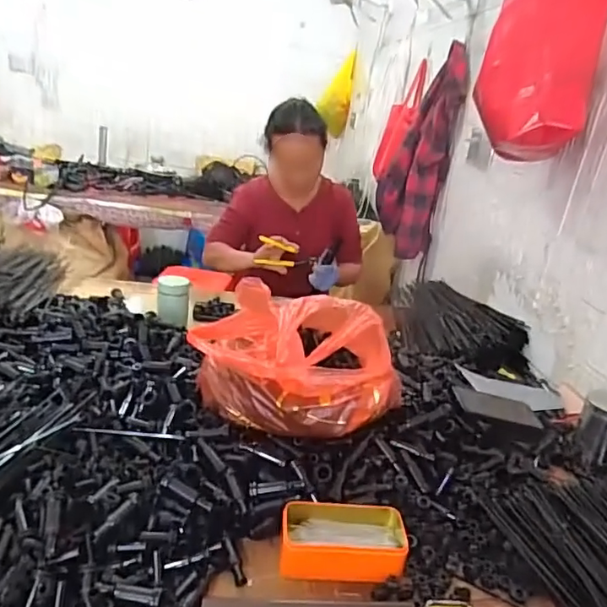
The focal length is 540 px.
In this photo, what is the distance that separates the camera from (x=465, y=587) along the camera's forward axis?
1.939ft

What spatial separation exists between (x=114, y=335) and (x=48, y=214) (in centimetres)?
143.9

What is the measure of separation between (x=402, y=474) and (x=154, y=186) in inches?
79.08

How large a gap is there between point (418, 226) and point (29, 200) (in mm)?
1483

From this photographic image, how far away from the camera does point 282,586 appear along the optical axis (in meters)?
0.567

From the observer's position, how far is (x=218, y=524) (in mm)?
606

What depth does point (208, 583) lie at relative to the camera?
22.07 inches

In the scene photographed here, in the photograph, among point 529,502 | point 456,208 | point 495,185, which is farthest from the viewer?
point 456,208

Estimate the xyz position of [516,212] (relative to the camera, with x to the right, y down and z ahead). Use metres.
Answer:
(0.492, -0.210, 1.231)

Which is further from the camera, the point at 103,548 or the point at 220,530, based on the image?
the point at 220,530

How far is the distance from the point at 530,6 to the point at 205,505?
1010 mm

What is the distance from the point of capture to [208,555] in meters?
0.574

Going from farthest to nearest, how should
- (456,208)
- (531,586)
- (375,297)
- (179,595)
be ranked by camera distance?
(375,297) → (456,208) → (531,586) → (179,595)

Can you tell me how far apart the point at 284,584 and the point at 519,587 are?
0.271 m

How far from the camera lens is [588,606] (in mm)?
553

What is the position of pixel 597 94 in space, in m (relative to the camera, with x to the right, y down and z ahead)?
(0.542, -0.383, 0.987)

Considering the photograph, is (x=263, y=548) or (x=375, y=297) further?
(x=375, y=297)

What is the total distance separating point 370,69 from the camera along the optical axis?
2.651 meters

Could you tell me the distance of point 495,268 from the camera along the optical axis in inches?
51.25

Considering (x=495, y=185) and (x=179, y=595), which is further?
(x=495, y=185)

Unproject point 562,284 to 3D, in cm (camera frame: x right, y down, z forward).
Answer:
(51.7, -3.8, 104.9)

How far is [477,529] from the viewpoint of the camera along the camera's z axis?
2.124 ft

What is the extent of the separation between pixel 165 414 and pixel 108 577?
243 mm
